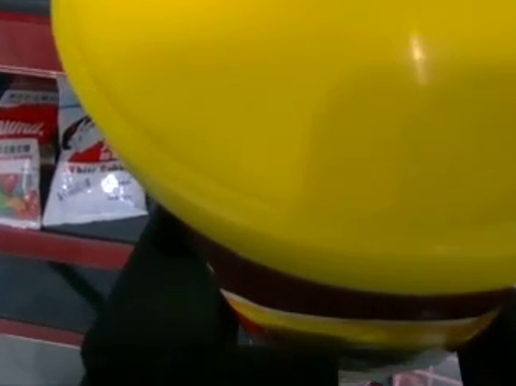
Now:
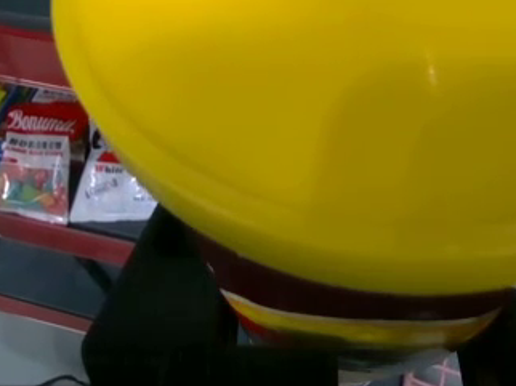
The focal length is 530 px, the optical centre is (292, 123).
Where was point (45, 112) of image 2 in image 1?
[12, 116]
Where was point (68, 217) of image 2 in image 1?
[41, 220]
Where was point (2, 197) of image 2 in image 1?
out of view
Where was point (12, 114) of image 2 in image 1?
out of view
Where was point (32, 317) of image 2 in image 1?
[11, 334]
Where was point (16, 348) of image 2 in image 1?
out of view
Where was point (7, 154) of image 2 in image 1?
out of view
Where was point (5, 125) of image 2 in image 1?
out of view
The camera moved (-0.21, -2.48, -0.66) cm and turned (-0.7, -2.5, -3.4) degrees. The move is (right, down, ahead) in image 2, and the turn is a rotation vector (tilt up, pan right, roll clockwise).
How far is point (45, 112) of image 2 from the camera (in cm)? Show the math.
Same point in image 1: (12, 116)
Lens distortion: small
Corrected for the turn = (12, 116) rotated by (0.7, 2.5, 3.4) degrees = (42, 94)
Parallax in y = 94 - 112 = -18 px
Pixels from centre = 94 - 123 = -29 px
Depth = (focal length * move down - pixels from centre * move ahead) / parallax = (530 * (-2.48) - (-29) * (-0.66)) / (-18) = (-1314.4 - 19.14) / (-18) = -1333.54 / (-18) = 74.1 cm
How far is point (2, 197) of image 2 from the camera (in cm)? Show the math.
Same point in image 1: out of view, so can't triangulate
Depth ~ 71.6 cm
